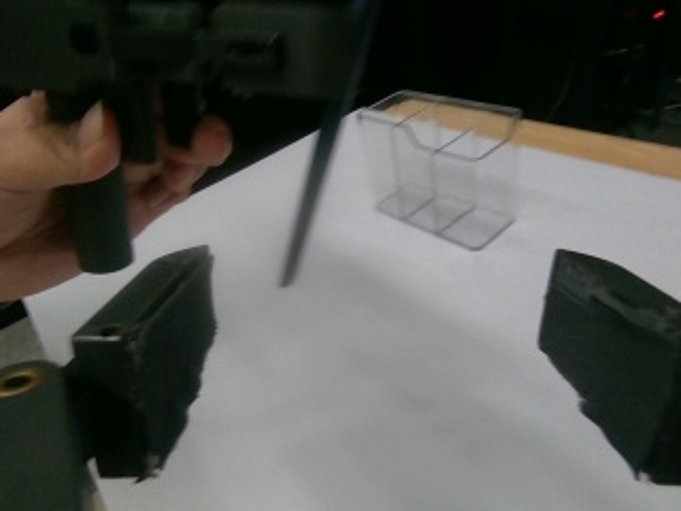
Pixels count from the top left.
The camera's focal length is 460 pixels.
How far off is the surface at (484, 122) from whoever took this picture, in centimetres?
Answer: 37.3 cm
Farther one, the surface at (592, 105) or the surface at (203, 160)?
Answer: The surface at (592, 105)
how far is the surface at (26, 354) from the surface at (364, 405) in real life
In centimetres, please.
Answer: 142.4 cm
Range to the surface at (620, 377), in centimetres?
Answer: 7.6 cm
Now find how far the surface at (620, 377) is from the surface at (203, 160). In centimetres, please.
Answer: 15.8 cm
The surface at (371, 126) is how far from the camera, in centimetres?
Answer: 40.7 cm
